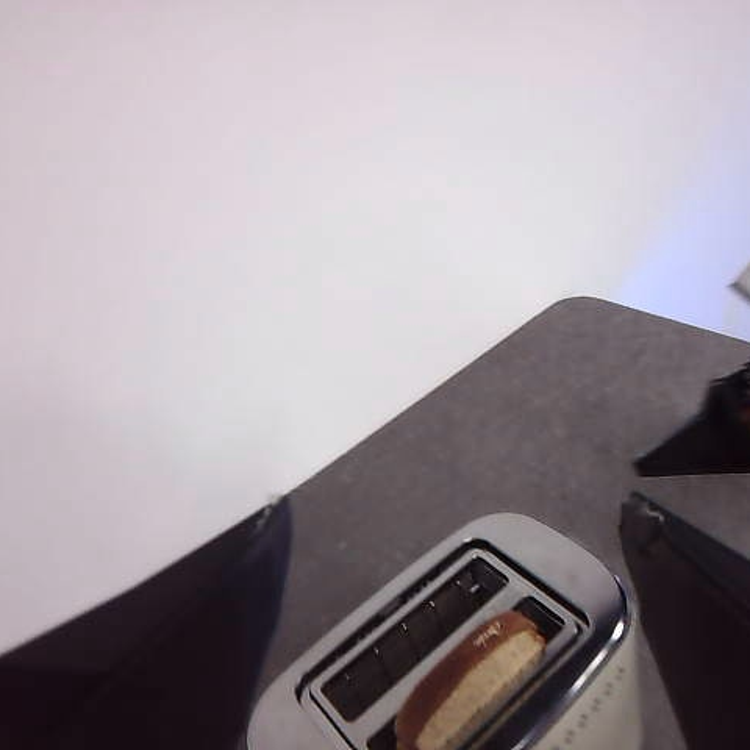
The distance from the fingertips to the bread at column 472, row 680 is 301 mm.
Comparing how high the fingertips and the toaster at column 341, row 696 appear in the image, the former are higher.
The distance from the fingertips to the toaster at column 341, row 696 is 373 mm.
